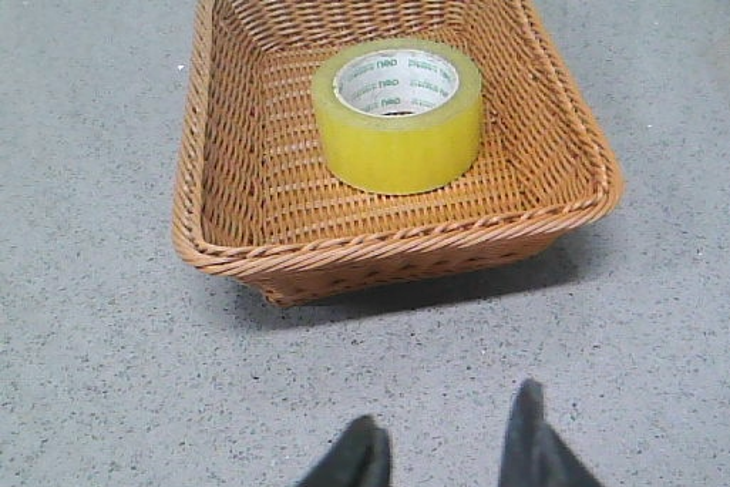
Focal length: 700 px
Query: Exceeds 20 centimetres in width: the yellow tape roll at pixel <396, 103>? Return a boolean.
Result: false
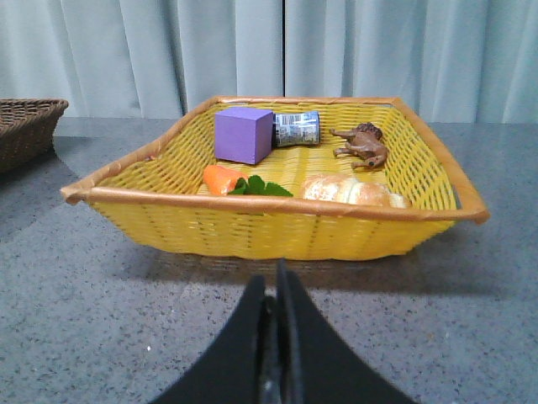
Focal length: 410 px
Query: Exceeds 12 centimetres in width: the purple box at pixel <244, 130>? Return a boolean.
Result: false
